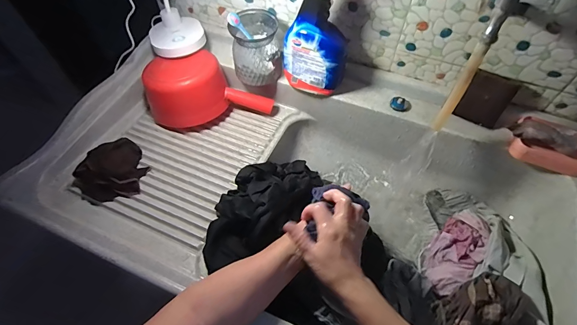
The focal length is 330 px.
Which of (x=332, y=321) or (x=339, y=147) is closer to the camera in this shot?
(x=332, y=321)

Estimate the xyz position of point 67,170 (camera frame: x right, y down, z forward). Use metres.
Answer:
(-0.439, 0.015, 0.648)

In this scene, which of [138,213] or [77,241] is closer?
[77,241]

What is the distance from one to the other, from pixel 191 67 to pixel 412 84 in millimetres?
468

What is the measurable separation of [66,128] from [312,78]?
1.657ft

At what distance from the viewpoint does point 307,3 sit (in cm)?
58.1

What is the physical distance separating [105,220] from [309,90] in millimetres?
474

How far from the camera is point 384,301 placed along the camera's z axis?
0.422m

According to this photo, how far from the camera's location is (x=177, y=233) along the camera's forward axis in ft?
1.898

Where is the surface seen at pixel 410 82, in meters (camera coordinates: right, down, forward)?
(0.258, -0.168, 0.689)

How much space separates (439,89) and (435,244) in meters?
0.322

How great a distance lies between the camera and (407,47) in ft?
2.100

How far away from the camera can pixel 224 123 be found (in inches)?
29.58

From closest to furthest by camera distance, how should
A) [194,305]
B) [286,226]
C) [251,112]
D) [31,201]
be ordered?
[194,305], [286,226], [31,201], [251,112]

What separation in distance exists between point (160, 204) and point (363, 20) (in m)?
0.527

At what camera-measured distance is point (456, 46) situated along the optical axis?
0.600 meters

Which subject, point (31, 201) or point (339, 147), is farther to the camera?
point (339, 147)

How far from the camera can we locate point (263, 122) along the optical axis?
2.482 ft

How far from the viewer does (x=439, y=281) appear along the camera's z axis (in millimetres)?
629

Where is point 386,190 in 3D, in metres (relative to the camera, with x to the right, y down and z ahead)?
(0.229, 0.065, 0.765)

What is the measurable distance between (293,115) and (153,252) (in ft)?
1.399

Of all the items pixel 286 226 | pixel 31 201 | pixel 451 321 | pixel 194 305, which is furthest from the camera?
pixel 31 201

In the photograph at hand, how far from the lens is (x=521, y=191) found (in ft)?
2.221
